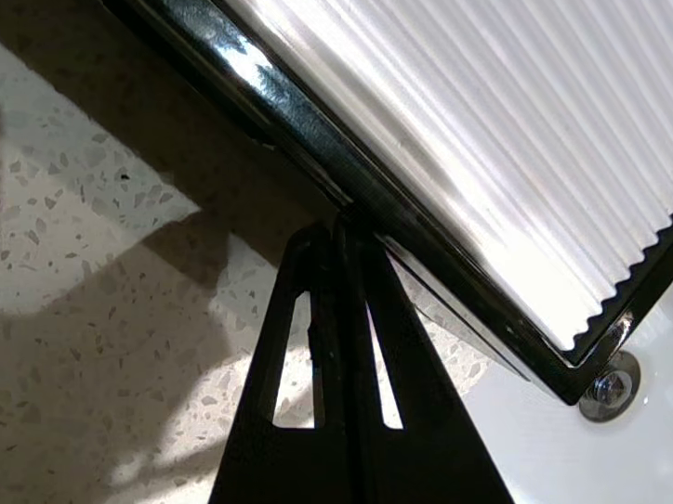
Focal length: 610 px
| the spot at pixel (646, 72) z distance from camera | 0.15 meters |
| depth order the spot at pixel (42, 131) vs the spot at pixel (109, 489) - farther | The spot at pixel (109, 489) |
| the spot at pixel (58, 161) observed depth | 0.15 meters |
| distant one of the spot at pixel (562, 71), the spot at pixel (49, 390) | The spot at pixel (49, 390) |
| the spot at pixel (20, 351) depth | 0.16 meters |
